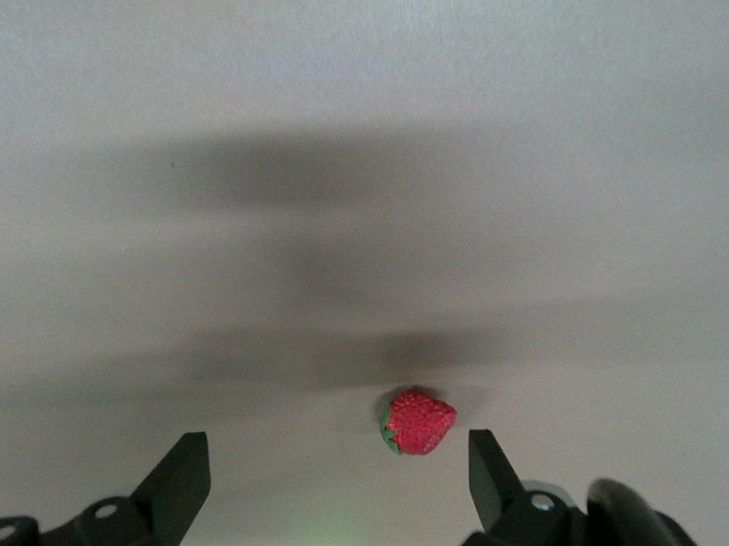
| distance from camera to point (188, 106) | 17.1cm |
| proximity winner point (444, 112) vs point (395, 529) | Point (444, 112) |
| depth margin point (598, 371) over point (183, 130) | 4.8cm |
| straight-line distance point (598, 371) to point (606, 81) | 13.8cm |
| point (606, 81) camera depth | 16.4cm |
